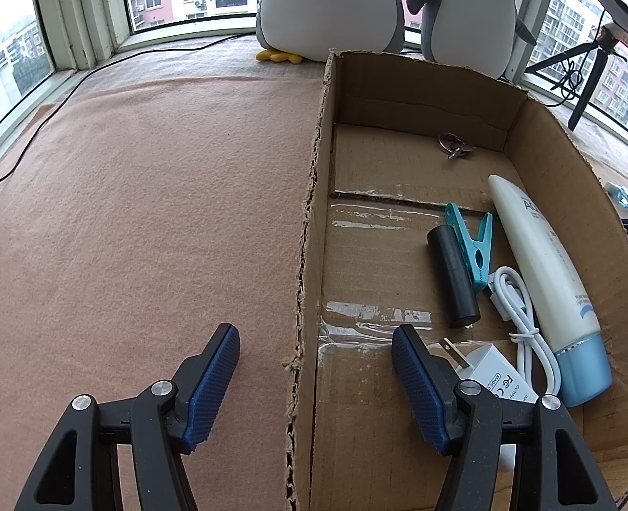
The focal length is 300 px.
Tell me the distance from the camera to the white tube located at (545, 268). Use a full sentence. The range from the camera to the white tube located at (545, 268) is 12 centimeters.
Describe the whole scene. An open cardboard box sits on a surface covered with a pinkish-brown cloth, near windows that look out on buildings. Inside the box are a white tube with a blue cap, a teal clip, a black cylinder, a white charger, a bundled white cable and a small metal ring. Black gripper fingers with blue pads reach in from the bottom, and plush-looking grey and white figures and a black tripod stand in the background.
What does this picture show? It shows a gripper over a cardboard box holding a few small everyday items, on a cloth-covered surface by the windows.
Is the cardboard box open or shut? The cardboard box is open at the top.
